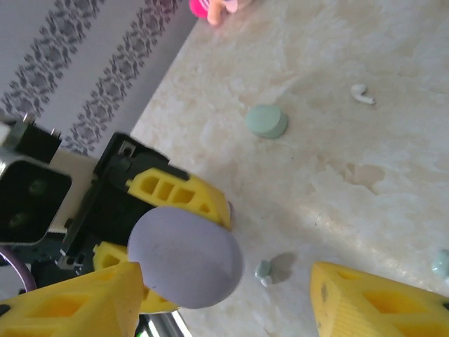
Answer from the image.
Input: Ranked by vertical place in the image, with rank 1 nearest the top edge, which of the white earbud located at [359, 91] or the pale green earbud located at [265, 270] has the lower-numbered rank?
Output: The white earbud.
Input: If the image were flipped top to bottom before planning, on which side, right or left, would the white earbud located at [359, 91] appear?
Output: Right.
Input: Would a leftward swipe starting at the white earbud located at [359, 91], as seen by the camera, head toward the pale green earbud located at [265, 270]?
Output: Yes.
